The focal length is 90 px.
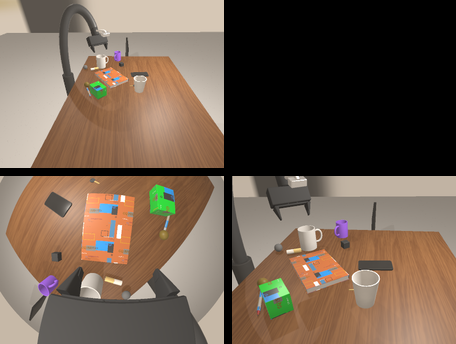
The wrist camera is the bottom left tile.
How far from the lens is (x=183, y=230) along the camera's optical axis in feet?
1.010

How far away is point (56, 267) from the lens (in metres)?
0.358

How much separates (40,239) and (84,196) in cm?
27.5

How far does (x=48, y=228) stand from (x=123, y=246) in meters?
0.329

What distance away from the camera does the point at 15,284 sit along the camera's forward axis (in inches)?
50.28

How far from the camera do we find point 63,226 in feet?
1.020

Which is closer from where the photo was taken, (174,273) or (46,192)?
(46,192)

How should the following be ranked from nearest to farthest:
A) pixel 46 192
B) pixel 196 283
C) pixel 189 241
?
pixel 46 192
pixel 189 241
pixel 196 283

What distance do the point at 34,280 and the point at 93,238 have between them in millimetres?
1694

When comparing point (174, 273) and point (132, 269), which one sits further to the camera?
point (174, 273)

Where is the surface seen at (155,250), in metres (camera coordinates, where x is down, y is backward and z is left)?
(-0.040, -0.335, -0.175)

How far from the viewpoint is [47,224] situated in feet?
1.001

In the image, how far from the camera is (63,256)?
1.129 ft

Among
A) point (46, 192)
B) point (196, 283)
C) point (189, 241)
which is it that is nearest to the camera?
point (46, 192)

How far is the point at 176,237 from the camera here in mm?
319

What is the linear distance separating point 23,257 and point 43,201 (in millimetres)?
325

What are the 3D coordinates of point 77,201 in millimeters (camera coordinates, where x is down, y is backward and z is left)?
(-227, -284, 136)

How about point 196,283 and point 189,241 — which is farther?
point 196,283

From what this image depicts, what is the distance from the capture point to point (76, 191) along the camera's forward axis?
27.1cm

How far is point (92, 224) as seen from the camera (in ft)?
0.958

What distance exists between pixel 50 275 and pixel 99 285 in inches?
10.58

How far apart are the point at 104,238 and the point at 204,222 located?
6.166 feet

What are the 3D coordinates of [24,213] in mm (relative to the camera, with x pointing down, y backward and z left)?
(-247, -279, 475)
